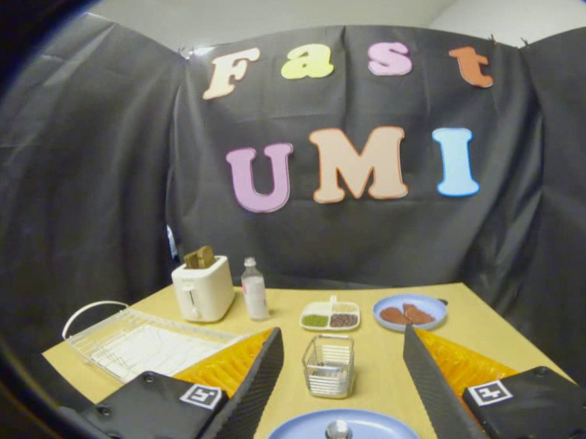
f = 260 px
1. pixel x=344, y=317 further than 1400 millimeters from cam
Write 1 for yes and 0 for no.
0
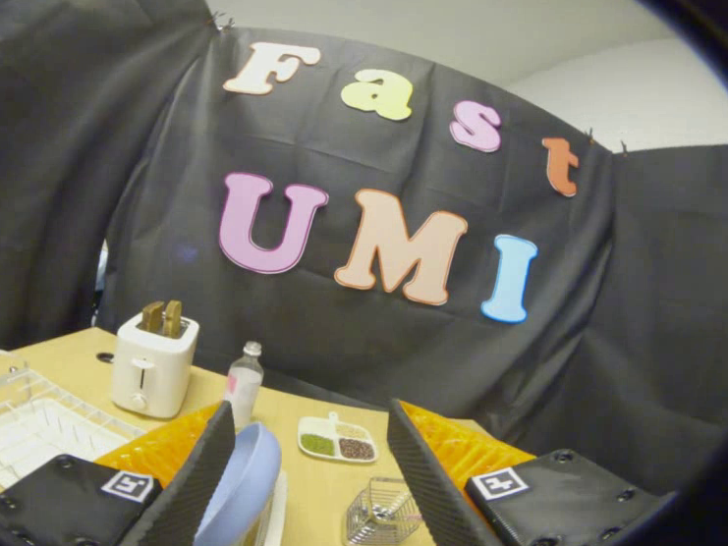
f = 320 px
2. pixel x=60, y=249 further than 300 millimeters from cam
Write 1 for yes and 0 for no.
1
